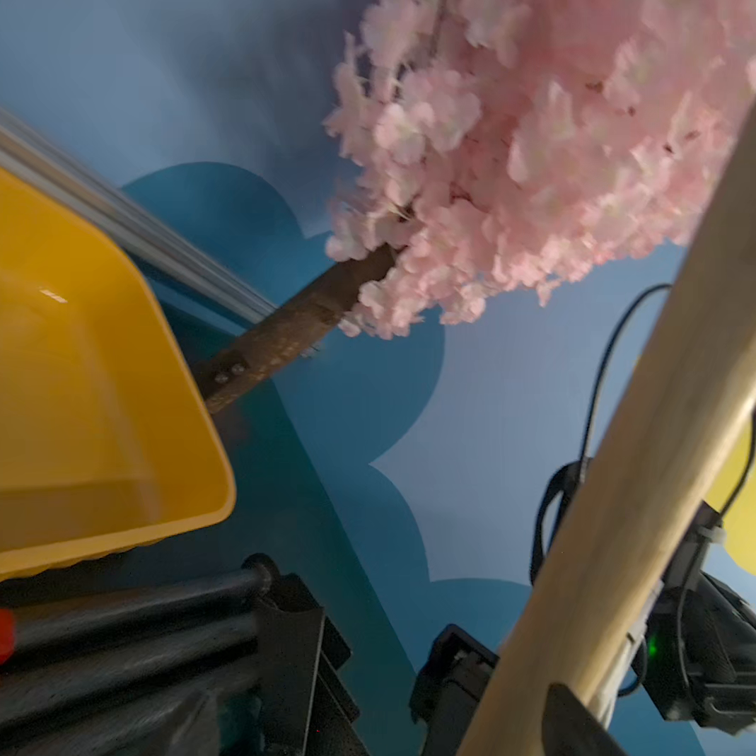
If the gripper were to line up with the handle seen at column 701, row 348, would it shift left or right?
Right
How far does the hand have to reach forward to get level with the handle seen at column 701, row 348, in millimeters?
Approximately 28 millimeters
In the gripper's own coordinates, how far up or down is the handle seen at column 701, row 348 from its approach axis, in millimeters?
59 millimeters up
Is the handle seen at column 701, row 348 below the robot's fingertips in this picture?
No
